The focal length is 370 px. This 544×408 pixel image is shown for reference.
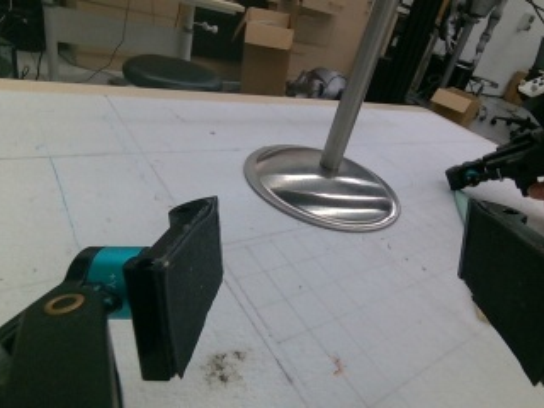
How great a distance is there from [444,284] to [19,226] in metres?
0.270

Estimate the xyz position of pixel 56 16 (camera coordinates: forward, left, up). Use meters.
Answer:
(1.651, 0.909, 0.800)

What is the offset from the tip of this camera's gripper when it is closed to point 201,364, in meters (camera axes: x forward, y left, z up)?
(0.057, 0.052, -0.065)

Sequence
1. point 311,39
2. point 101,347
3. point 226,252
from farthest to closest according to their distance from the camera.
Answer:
point 311,39 > point 226,252 > point 101,347

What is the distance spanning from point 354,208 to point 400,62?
2558mm

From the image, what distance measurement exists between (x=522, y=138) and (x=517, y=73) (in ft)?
13.259

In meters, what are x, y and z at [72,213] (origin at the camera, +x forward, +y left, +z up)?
(0.237, 0.121, -0.006)

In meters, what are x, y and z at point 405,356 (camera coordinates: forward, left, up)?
(0.194, -0.073, -0.083)

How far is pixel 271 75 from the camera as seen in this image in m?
2.300

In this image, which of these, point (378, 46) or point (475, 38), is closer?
point (378, 46)

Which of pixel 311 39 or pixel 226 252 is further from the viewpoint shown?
pixel 311 39

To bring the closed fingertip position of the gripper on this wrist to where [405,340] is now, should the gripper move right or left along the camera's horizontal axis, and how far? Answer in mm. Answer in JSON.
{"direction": "right", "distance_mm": 56}

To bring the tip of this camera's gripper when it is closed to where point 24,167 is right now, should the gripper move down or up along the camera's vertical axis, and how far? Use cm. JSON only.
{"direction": "up", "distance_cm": 3.2}

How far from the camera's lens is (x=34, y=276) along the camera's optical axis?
0.630ft

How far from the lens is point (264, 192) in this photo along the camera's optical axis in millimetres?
300

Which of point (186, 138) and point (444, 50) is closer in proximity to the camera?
point (186, 138)

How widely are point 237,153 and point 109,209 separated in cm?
14.1

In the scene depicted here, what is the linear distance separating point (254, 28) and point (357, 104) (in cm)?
203.8

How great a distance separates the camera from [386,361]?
0.189 meters

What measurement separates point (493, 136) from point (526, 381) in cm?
364.7

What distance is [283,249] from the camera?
0.823 ft

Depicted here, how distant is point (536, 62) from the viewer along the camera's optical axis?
3.114m

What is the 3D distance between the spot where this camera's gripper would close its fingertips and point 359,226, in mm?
185

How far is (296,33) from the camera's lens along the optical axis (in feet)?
9.045

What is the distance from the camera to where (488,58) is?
356.0 cm

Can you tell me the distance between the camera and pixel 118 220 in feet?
0.789

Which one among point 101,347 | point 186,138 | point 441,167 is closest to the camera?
point 101,347
